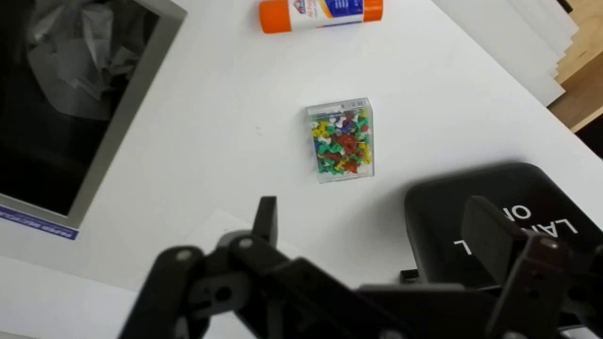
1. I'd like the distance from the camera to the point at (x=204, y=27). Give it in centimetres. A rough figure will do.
32
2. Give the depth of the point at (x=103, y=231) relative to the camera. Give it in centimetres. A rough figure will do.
49
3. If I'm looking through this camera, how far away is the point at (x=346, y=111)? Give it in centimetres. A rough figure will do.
36
